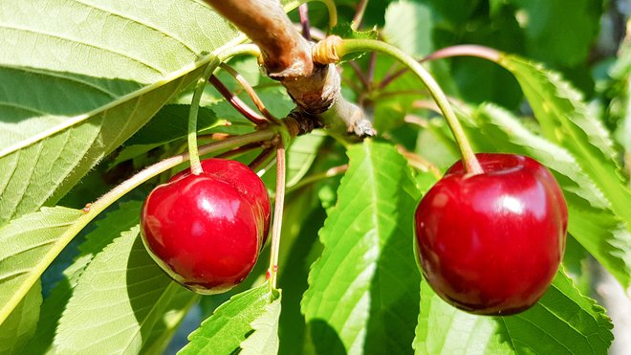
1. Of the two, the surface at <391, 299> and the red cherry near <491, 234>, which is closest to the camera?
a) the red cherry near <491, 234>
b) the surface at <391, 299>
a
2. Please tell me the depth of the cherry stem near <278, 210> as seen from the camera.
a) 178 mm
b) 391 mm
a
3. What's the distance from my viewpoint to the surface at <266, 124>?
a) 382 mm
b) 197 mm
b
